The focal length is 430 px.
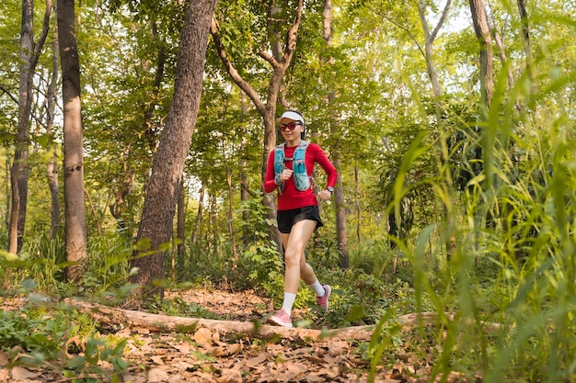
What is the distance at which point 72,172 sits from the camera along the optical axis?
6.28 m

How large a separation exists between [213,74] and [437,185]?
8.48 m

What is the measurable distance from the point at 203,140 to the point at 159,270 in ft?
19.6

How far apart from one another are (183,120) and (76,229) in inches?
108

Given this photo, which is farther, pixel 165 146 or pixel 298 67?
pixel 298 67

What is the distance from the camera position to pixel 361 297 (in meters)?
4.36

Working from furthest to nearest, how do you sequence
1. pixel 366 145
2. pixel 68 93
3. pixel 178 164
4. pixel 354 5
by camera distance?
pixel 366 145
pixel 354 5
pixel 68 93
pixel 178 164

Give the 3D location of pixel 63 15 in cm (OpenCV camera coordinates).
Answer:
(-334, -262, 641)

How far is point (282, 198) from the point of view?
4094 millimetres

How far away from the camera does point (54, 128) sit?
1266 centimetres

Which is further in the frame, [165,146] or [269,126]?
[269,126]

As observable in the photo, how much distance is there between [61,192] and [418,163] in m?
17.9

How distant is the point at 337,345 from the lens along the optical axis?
2.95 m

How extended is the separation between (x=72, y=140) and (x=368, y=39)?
42.8 feet

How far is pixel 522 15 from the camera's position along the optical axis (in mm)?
8352

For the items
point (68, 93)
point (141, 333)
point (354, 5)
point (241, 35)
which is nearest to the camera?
point (141, 333)

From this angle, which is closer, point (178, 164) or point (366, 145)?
point (178, 164)

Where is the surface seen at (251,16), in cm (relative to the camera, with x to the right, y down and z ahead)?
(-65, -310, 767)

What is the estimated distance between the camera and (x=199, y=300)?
254 inches

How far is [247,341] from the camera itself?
3213mm

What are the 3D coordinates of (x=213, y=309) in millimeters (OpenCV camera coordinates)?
(-1021, 1604, 5887)

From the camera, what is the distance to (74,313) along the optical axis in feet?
9.73

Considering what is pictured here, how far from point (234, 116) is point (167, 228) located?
5.92 metres
